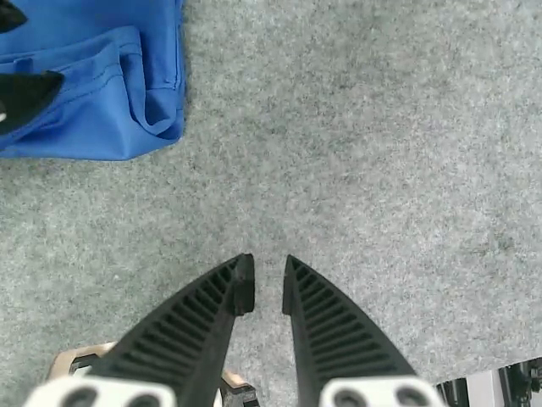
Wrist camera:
- Tell me how far into the scene the spot at pixel (211,122) sits, measured from the camera. (in centimetres) Round it. Answer in JSON.
- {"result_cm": 25}
- Tell me how far into the scene the spot at pixel (413,241) sits, measured from the camera. (in centimetres) Round it. Answer in JSON.
- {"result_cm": 28}
- Tell me how far into the scene the blue shirt at (85,76) sits, measured from the camera. (in centimetres) Round it. Answer in JSON.
- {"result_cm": 21}
- Tell me how far into the scene the spot at pixel (483,188) sits, measured from the camera. (in centimetres) Round it. Answer in JSON.
- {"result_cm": 28}
- Tell me how far into the scene the spot at pixel (221,148) sits, measured from the camera. (in centimetres) Round it. Answer in JSON.
- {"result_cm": 25}
- Tell me how far into the scene the spot at pixel (454,315) sits, measured from the camera. (in centimetres) Round it. Answer in JSON.
- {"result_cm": 29}
- Where along the depth axis is the spot at pixel (483,108), counting from the camera, in centimetres? Round it. Answer in JSON.
- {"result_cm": 27}
